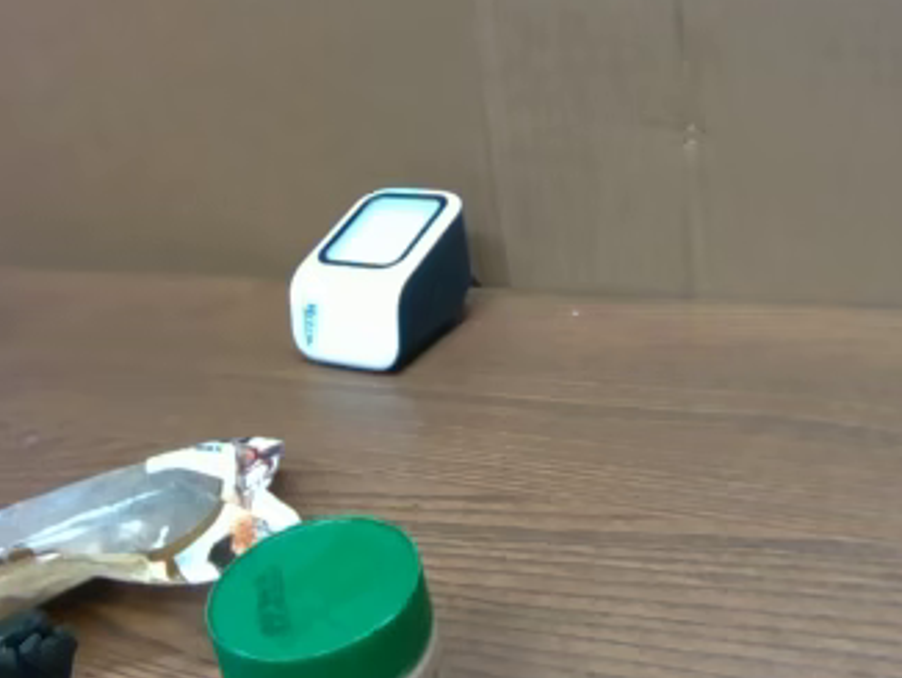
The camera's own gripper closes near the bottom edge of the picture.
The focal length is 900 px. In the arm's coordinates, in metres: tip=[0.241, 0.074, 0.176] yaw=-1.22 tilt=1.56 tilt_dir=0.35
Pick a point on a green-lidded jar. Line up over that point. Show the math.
Green-lidded jar: at (319, 610)
Going straight down, the gripper lands: below the picture
Offset right in the picture ~ -0.077 m
Offset up in the picture ~ 0.132 m
Picture right, in the arm's axes = (cos(yaw), sin(yaw)) = (cos(-1.22), sin(-1.22)) = (0.344, -0.939)
Picture up, in the arm's axes = (-sin(yaw), cos(yaw)) = (0.939, 0.344)
Move = offset right * picture right + offset up * picture up = -0.077 * (0.344, -0.939) + 0.132 * (0.939, 0.344) = (0.097, 0.118) m
New position = tip + move = (0.241, 0.074) + (0.097, 0.118) = (0.338, 0.192) m
Length of the move = sqrt(0.097**2 + 0.118**2) = 0.153 m
Lined up before moving (within 0.02 m)? 0.153 >= 0.02, so no
